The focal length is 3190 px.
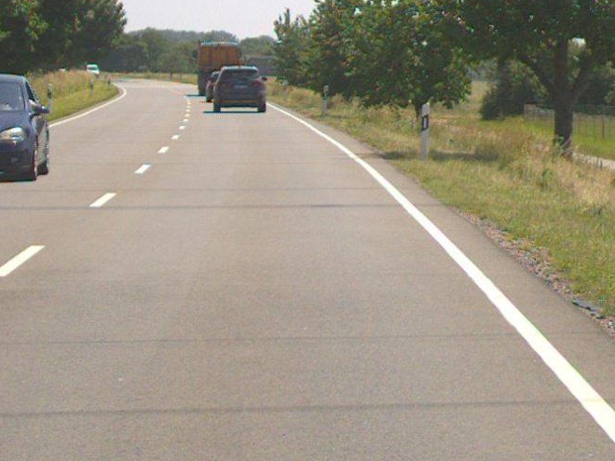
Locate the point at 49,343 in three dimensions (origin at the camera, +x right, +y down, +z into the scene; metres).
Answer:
(-1.41, 0.62, 17.62)

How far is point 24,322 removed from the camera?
19125 mm

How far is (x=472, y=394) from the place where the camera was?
15125 mm

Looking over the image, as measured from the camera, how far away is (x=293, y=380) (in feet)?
51.4

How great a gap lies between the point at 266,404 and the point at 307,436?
134 cm

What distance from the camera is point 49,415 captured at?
14.1 meters

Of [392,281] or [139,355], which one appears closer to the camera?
[139,355]

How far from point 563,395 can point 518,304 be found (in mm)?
5785

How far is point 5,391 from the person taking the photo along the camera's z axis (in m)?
15.1

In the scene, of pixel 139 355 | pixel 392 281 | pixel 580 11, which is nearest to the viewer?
pixel 139 355

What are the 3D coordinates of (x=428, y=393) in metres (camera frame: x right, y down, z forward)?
(0.58, 0.77, 15.24)

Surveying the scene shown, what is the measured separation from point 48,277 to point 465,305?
396 centimetres

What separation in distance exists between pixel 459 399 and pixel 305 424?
1291 millimetres

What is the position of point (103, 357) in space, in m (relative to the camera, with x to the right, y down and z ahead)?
(-1.08, 0.67, 17.06)

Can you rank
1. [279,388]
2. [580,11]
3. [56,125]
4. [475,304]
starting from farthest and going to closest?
[580,11], [56,125], [475,304], [279,388]

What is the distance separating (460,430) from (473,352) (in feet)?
11.8

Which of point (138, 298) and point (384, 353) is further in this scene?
point (138, 298)

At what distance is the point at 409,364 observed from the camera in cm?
1659

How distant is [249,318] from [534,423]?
5.69 metres

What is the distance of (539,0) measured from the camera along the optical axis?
187 feet

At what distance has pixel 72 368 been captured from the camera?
16.3 m

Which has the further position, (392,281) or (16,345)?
(392,281)

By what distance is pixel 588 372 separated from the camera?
16.2m
